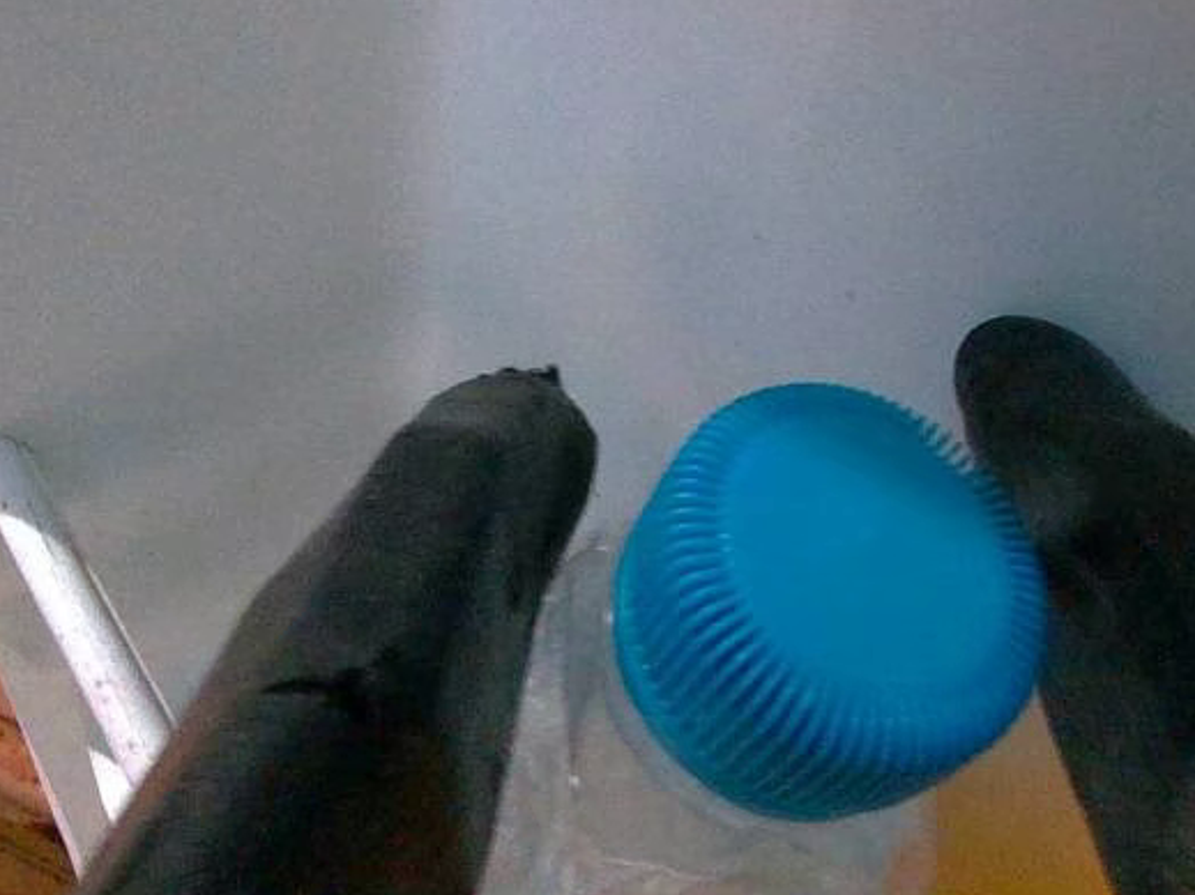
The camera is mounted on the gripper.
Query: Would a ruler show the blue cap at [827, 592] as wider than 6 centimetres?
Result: No.
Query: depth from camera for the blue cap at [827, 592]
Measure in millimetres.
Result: 72 millimetres.
